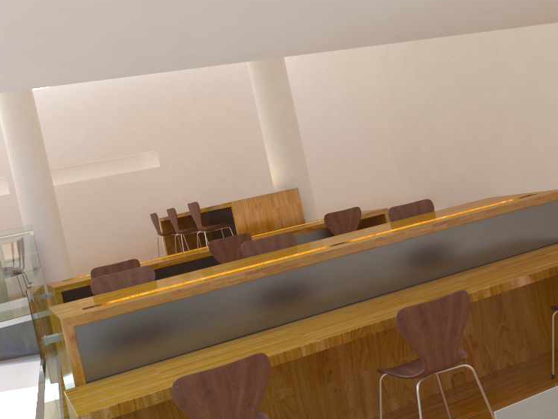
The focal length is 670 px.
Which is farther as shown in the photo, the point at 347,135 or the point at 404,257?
the point at 347,135

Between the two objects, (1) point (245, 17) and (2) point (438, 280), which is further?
(2) point (438, 280)

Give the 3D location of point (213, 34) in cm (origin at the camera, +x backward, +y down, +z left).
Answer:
(-114, -30, 11)

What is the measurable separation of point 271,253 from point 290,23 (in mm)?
3027

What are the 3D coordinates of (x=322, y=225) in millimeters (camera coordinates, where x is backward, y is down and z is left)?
(-6223, 147, -405)

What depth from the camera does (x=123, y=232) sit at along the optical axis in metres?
9.87

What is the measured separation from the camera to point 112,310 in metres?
3.08

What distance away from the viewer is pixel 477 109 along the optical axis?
6924 millimetres

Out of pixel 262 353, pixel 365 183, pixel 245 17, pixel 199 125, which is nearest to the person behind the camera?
pixel 245 17

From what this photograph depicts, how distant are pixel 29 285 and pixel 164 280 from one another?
0.83 m

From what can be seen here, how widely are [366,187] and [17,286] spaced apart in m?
4.94

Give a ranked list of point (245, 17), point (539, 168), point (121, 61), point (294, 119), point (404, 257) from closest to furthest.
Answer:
point (245, 17) → point (121, 61) → point (404, 257) → point (539, 168) → point (294, 119)

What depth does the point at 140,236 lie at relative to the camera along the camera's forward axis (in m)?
9.96

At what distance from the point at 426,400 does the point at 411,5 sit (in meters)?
2.85

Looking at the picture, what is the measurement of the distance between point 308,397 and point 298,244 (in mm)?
3557

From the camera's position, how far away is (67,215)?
957 cm

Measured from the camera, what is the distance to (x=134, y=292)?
3.47m

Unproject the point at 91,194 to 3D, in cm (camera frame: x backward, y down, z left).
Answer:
(-972, -22, 276)

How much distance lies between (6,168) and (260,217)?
4443 mm

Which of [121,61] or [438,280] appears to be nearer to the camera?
[121,61]

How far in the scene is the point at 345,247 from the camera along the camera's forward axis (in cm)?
359

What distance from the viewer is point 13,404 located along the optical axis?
30.3ft

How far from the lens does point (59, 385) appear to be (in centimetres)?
395
